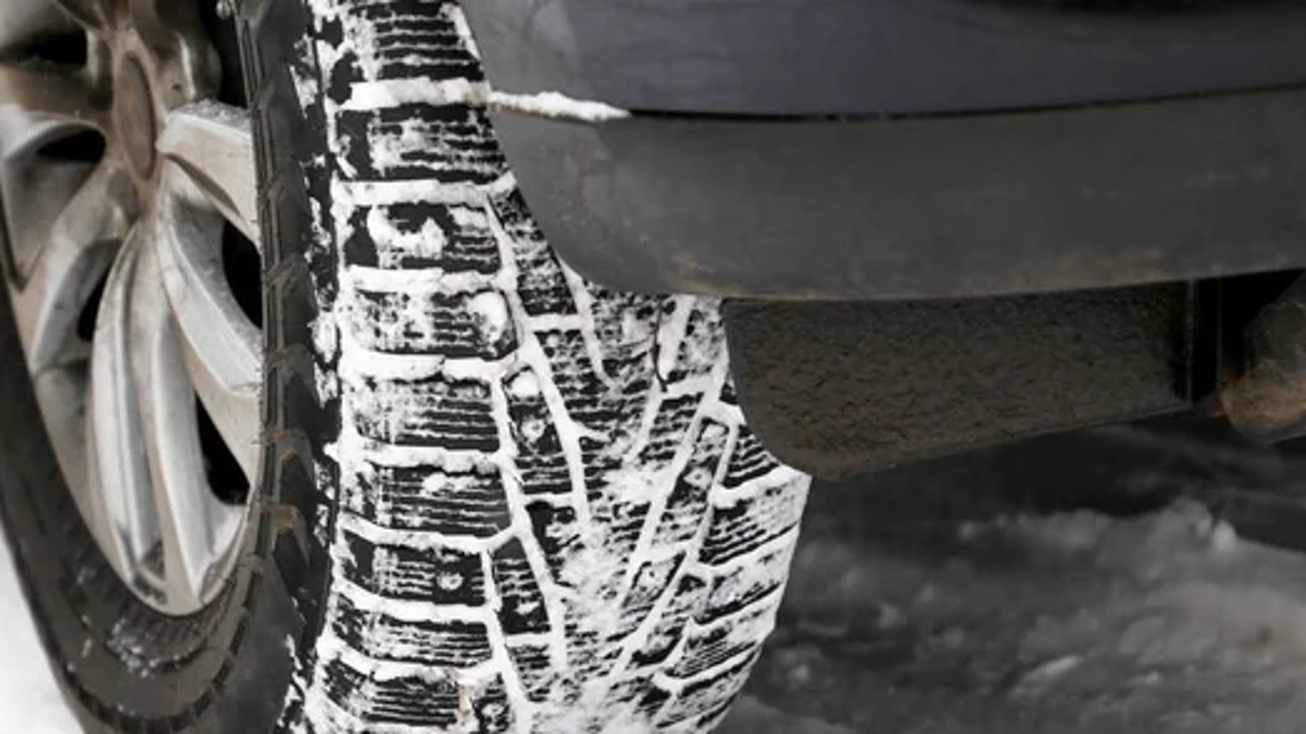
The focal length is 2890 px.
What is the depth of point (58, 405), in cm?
148.9
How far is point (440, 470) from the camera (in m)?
1.13
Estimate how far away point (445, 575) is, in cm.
114.6
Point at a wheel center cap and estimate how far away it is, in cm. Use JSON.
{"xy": [136, 118], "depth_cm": 135.7}
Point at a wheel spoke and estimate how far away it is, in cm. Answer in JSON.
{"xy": [176, 445], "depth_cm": 136.6}
